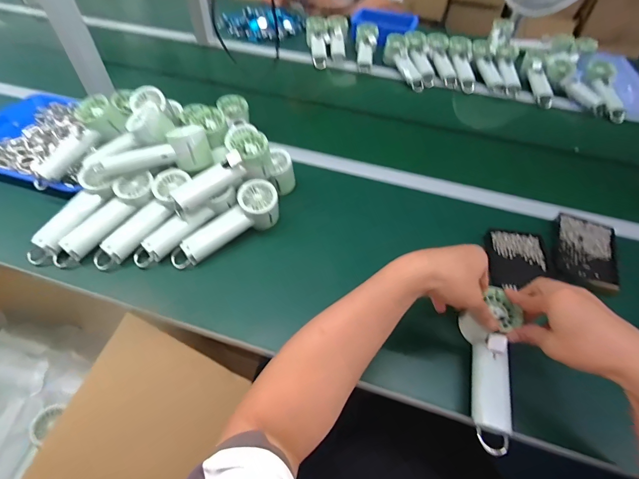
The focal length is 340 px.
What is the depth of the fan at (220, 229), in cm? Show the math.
Edges: (179, 269), (271, 183)
Actual span ≈ 20.7 cm
Span in pixels = √((271 − 179)² + (269 − 183)²) = 126 px
Depth = focal length × actual span / span in pixels = 340 × 20.7 / 126 = 55.9 cm
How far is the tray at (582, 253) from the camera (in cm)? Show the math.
Edges: (559, 213), (617, 292)
Actual span ≈ 16.0 cm
Span in pixels = √((617 − 559)² + (292 − 213)²) = 98 px
Depth = focal length × actual span / span in pixels = 340 × 16.0 / 98 = 55.5 cm
